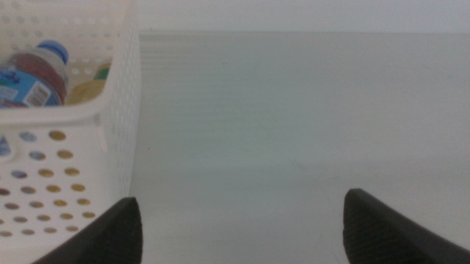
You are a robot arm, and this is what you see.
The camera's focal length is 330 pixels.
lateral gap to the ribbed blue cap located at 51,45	8 in to the left
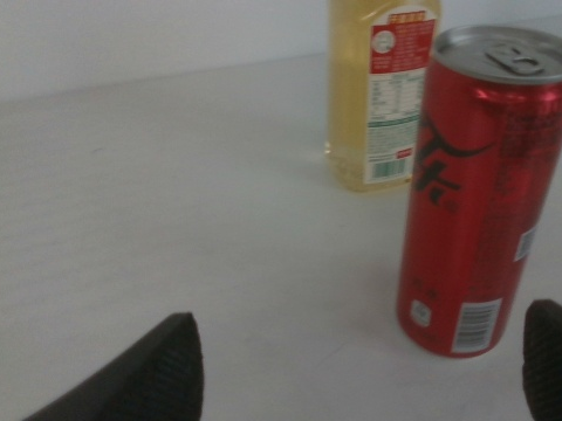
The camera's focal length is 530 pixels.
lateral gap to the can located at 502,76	2 in to the right
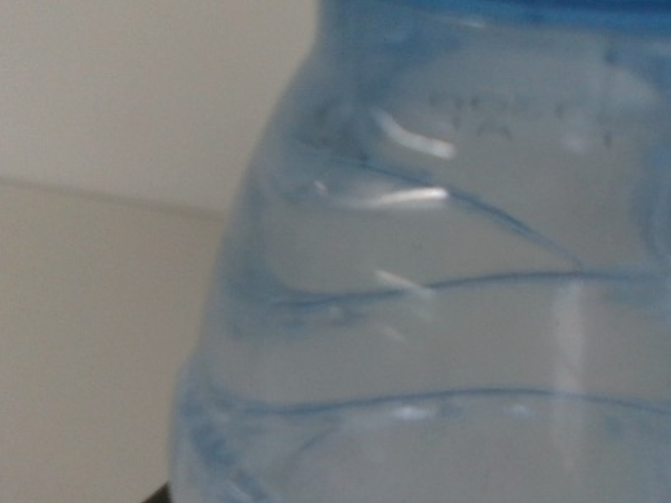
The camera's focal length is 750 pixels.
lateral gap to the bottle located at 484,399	1 in to the right
